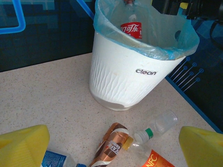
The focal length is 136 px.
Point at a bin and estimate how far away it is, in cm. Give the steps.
Location: (118, 83)
Opposite edges: (92, 52), (183, 58)
Size in pixels = √((183 − 92)² + (58 − 52)²) = 91 px
Physical size ≈ 22.6 cm
Distance from the camera = focal length × physical size ÷ size in pixels = 136 × 22.6 ÷ 91 = 33.8 cm
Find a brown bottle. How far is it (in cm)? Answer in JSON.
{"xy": [110, 148], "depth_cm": 35.5}
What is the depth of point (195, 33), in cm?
33.6
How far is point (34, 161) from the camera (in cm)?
7.9
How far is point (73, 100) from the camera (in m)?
0.472
